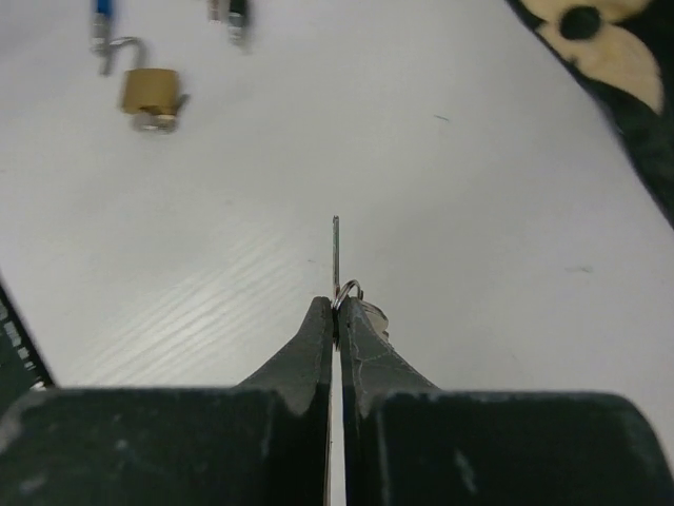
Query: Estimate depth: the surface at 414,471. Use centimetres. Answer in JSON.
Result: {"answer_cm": 3}
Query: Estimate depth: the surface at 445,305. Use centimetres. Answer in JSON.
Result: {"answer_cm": 28}
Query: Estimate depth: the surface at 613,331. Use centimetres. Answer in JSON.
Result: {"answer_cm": 28}
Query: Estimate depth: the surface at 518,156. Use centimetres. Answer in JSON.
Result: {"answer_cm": 31}
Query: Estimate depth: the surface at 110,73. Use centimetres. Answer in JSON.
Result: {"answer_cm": 34}
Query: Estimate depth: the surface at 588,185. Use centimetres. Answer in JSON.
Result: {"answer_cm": 30}
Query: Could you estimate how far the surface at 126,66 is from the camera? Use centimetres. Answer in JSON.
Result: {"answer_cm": 34}
